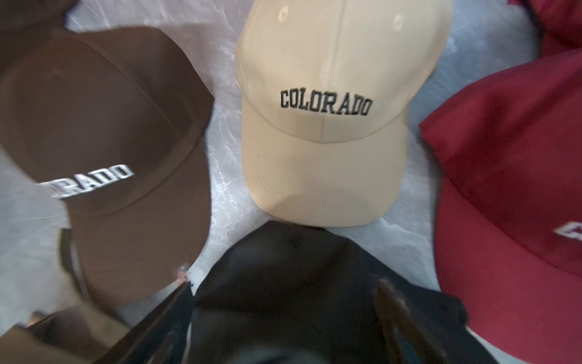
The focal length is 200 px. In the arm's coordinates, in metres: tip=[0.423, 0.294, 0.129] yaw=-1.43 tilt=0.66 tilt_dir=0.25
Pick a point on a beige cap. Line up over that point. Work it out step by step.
Beige cap: pixel (336, 62)
Spot straight below the gripper: (295, 254)
Error right in the picture ≈ 0.033 m
Error up in the picture ≈ 0.135 m
Picture right, in the arm's axes = (cos(yaw), sin(yaw)) = (cos(-1.43), sin(-1.43)) = (0.140, -0.990)
Picture up, in the arm's axes = (-sin(yaw), cos(yaw)) = (0.990, 0.140)
Move = error right × picture right + error up × picture up = 0.033 × (0.140, -0.990) + 0.135 × (0.990, 0.140) = (0.138, -0.014) m
Goal = tip + move = (0.423, 0.294) + (0.138, -0.014) = (0.561, 0.280) m
Distance to move = √(0.138² + (-0.014)²) = 0.139 m
Lined up before the move (within 0.02 m)? 0.139 ≥ 0.02, so no
